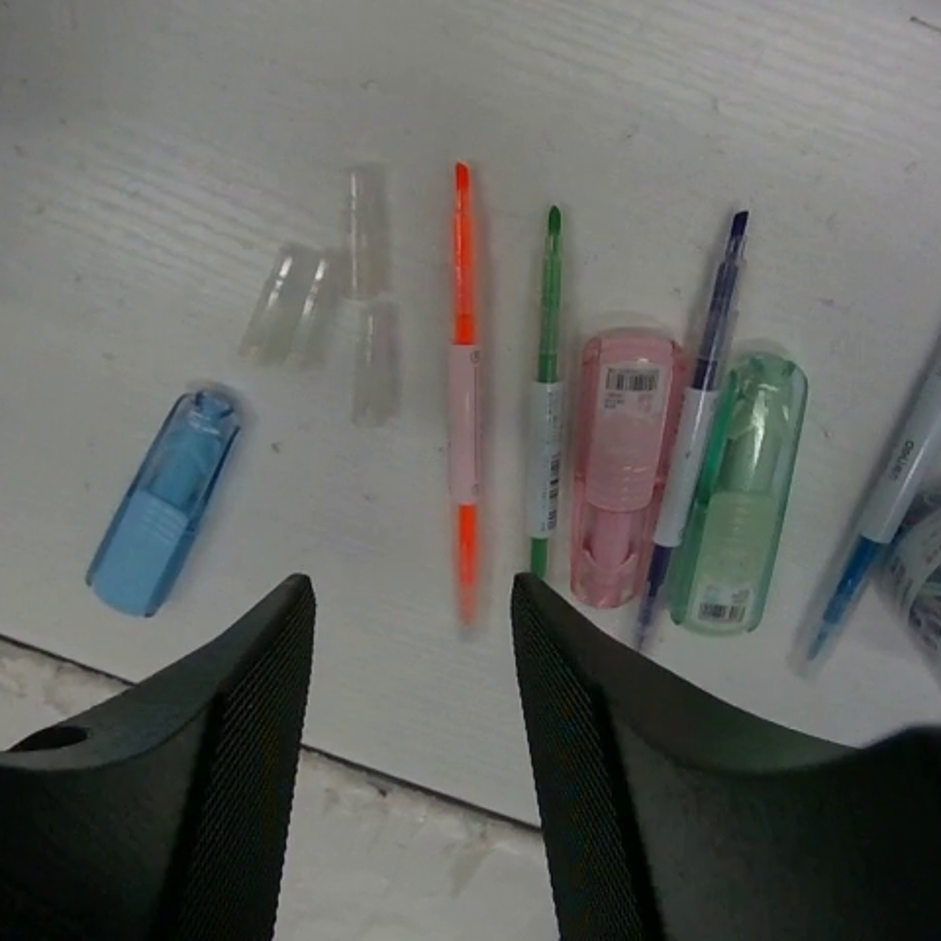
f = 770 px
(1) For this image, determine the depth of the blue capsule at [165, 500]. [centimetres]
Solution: About 23.7 centimetres.
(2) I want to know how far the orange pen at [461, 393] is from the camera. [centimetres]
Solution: About 21.7 centimetres from the camera.
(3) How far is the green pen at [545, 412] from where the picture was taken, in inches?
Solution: Depth: 8.5 inches.
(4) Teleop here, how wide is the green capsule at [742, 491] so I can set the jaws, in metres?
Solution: Best guess: 0.024 metres.
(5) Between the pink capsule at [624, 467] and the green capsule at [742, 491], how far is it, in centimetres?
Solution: Around 3.3 centimetres.
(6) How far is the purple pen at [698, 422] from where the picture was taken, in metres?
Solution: Close to 0.210 metres.
